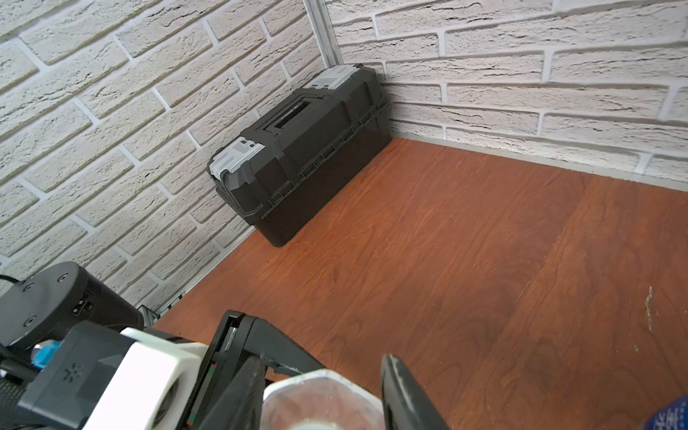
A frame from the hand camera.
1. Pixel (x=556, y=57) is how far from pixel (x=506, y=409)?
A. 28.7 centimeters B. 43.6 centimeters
B.
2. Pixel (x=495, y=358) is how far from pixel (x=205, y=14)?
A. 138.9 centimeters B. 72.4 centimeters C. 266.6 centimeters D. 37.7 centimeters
B.
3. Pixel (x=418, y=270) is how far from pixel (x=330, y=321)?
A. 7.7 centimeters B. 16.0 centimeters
B.
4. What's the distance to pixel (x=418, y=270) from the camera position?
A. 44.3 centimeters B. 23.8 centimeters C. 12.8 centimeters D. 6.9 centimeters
A.
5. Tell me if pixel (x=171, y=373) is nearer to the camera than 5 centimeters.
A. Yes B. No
B.
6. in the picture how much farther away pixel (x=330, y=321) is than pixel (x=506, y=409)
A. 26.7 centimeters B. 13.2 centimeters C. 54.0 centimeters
B.
